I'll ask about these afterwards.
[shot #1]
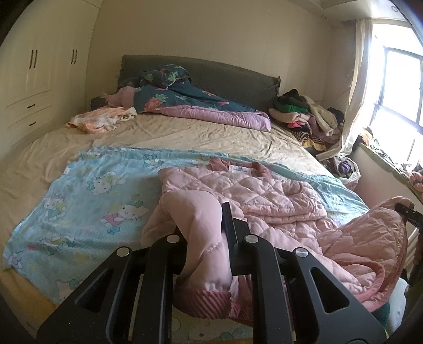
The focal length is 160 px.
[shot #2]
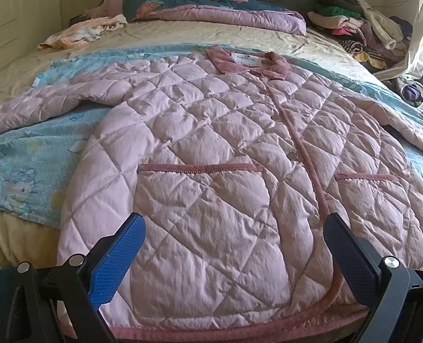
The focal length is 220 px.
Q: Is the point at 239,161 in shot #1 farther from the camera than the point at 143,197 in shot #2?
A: yes
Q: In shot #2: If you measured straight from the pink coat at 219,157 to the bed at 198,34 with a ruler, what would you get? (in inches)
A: 32.9
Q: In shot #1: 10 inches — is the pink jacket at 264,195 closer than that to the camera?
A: no
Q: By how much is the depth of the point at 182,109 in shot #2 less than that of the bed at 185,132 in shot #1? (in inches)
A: 24.2
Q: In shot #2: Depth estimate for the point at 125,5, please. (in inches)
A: 41.5
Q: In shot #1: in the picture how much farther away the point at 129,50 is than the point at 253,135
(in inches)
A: 18.1
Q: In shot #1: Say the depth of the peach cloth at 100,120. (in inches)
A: 31.5
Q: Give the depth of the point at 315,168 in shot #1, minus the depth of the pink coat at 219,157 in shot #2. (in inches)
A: 24.2
